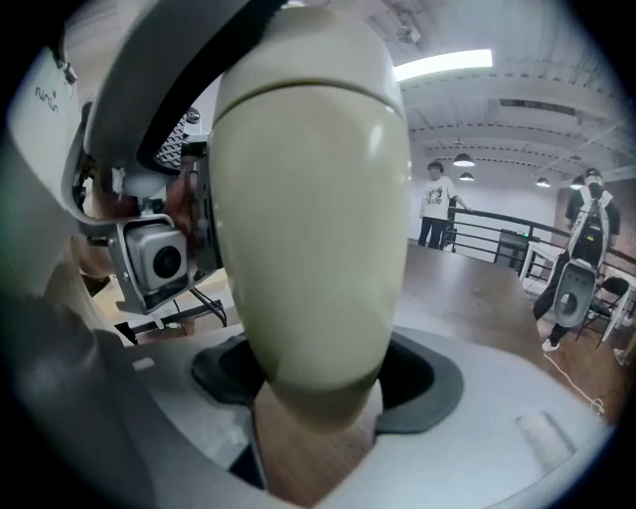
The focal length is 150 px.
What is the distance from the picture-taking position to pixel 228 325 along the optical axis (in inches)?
13.57

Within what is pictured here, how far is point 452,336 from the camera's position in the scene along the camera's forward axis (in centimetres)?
26.3

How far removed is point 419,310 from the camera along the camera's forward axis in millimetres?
370

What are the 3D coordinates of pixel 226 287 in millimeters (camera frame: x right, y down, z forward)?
(-479, 182, 663)

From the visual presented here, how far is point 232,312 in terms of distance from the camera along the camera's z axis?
1.295 ft

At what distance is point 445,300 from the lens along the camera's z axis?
389mm

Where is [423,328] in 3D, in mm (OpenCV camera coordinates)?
(253, 193, 309)

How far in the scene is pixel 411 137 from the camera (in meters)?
3.07

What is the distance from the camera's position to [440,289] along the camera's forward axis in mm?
446

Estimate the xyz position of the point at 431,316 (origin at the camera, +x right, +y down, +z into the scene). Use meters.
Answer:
(0.300, 0.179, 0.339)

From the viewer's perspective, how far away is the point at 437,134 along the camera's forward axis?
8.330 feet

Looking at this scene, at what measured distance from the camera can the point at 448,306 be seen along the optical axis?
0.36 m
